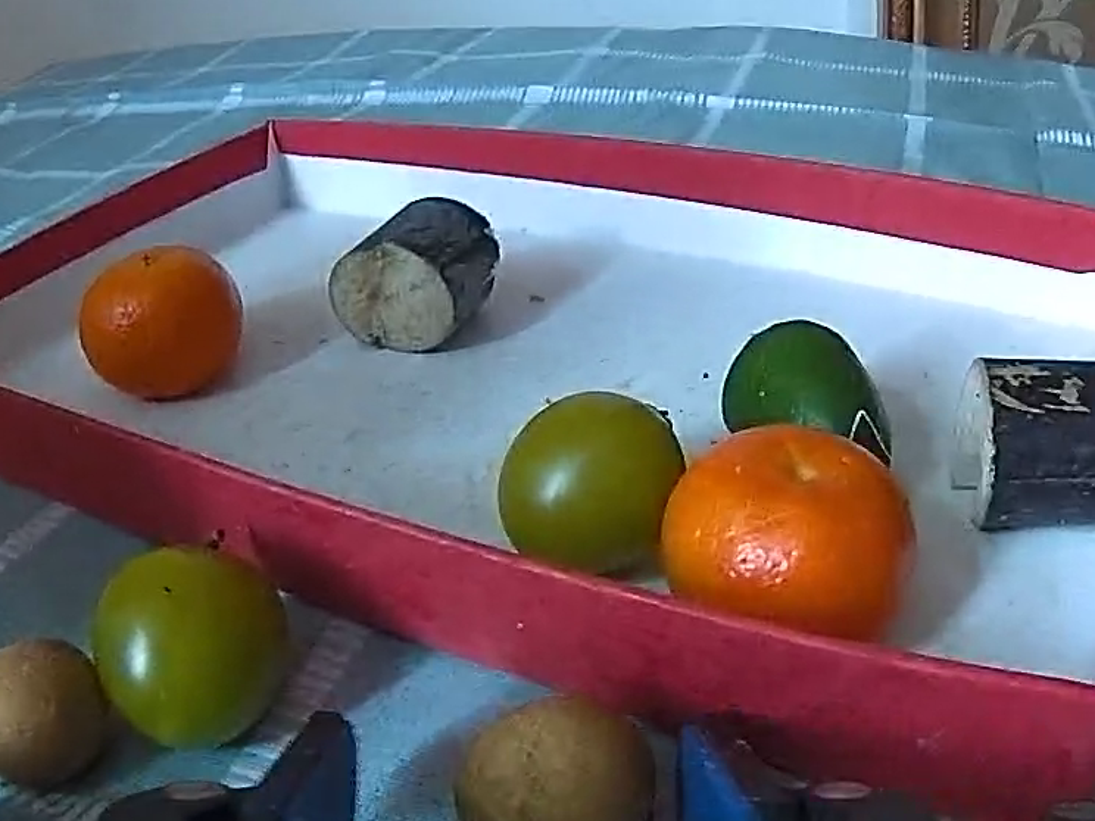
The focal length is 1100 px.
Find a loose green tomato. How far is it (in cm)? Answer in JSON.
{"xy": [186, 648], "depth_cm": 17.2}
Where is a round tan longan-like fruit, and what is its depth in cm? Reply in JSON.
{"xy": [554, 792], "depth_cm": 14.5}
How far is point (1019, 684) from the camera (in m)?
0.135
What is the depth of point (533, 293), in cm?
32.0
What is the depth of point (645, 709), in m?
0.178
